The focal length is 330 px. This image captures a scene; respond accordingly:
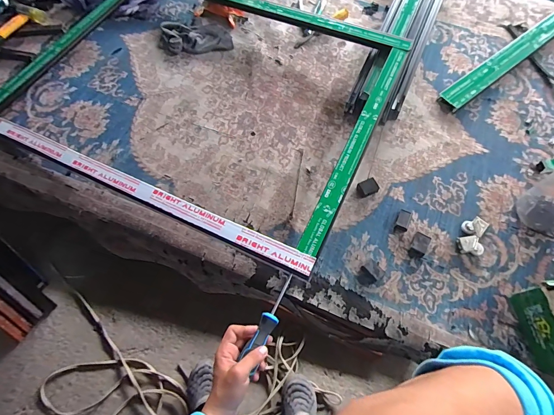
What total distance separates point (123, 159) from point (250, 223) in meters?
0.368

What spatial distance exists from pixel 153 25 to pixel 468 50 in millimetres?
1032

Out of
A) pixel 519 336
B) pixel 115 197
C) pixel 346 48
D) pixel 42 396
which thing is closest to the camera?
pixel 519 336

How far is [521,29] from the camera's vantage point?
3.139 feet

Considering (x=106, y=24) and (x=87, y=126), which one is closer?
(x=87, y=126)

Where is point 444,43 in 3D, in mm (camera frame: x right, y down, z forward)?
(542, -529, 969)

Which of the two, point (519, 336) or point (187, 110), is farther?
point (187, 110)

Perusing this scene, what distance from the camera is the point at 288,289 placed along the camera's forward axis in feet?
2.221

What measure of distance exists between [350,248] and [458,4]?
990 millimetres

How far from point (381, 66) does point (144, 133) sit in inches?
25.58

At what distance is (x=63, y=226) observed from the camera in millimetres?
1464

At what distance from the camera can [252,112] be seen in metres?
0.881

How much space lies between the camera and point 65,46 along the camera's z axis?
101.5 cm

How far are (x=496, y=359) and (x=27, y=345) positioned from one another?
67.62 inches

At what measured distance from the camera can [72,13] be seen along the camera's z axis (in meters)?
1.107

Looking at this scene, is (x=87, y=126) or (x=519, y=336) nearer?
(x=519, y=336)

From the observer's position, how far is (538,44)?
2.980 feet

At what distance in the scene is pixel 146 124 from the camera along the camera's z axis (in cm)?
88.1

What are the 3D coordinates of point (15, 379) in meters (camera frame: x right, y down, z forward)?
(-0.995, 0.652, 1.439)

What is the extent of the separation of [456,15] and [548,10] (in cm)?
31.3

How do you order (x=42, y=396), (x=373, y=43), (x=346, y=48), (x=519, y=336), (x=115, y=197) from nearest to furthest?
1. (x=519, y=336)
2. (x=115, y=197)
3. (x=373, y=43)
4. (x=346, y=48)
5. (x=42, y=396)

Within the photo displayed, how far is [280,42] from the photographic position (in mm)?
1000

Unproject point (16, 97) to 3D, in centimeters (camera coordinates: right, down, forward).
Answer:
(-69.8, -30.1, 93.3)
